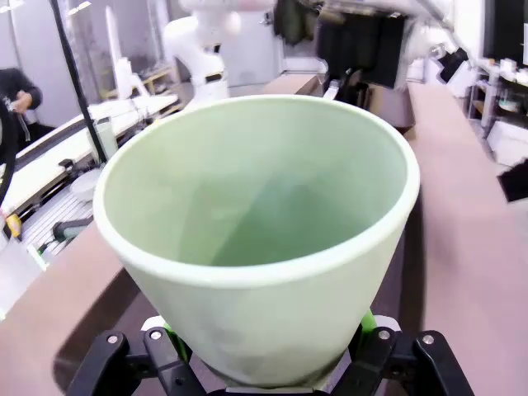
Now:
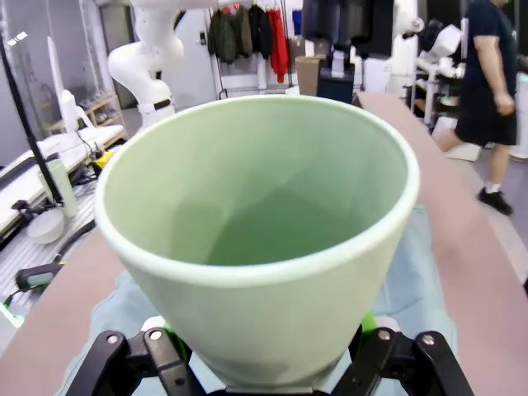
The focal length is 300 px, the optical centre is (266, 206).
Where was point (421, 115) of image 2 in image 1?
[479, 118]
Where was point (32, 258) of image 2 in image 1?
[72, 212]
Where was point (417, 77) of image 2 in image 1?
[480, 78]
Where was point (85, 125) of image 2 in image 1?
[139, 94]
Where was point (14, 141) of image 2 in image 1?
[68, 104]
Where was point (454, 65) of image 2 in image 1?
[517, 69]
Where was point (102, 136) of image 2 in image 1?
[156, 105]
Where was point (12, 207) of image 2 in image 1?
[59, 164]
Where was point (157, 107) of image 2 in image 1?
[208, 80]
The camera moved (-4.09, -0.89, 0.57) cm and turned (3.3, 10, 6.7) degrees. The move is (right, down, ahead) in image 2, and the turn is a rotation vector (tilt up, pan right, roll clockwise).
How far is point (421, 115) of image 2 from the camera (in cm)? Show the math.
In image 1: (479, 118)
Lens distortion: too large to triangulate
Depth ≈ 317.6 cm
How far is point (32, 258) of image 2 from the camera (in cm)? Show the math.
In image 1: (72, 212)
Lens distortion: too large to triangulate
Depth ≈ 59.0 cm
